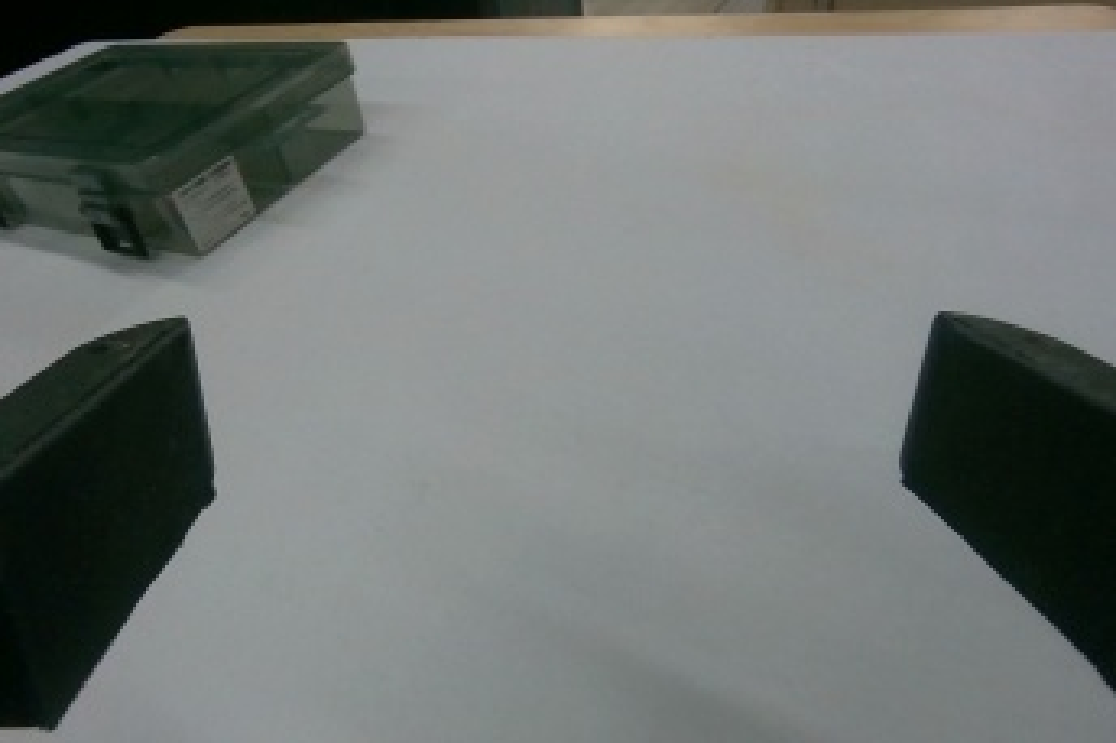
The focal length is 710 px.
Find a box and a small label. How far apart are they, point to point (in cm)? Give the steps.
Box: pixel (189, 134), depth ≈ 28.9 cm
Small label: pixel (212, 199), depth ≈ 30.3 cm
Offset in the image plane ≈ 2.4 cm
Depth offset = 30.3 − 28.9 = 1.4 cm
Straight-line distance = √(offset in the image plane² + depth offset²) = √(2.4² + 1.4²) = 2.8 cm
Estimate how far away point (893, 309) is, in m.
0.20
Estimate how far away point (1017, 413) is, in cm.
6.7
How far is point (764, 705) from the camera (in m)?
0.13
